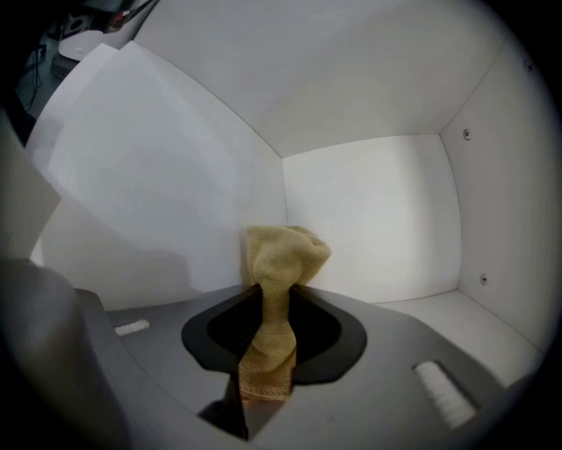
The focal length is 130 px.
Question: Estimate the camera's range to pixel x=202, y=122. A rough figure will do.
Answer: 0.08 metres

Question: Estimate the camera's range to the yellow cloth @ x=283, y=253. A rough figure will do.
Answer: 0.10 metres

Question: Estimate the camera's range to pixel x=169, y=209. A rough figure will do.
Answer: 0.06 metres

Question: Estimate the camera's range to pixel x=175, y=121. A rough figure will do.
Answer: 0.06 metres

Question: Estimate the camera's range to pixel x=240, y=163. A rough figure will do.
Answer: 0.13 metres

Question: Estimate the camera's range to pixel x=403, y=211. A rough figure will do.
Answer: 0.15 metres

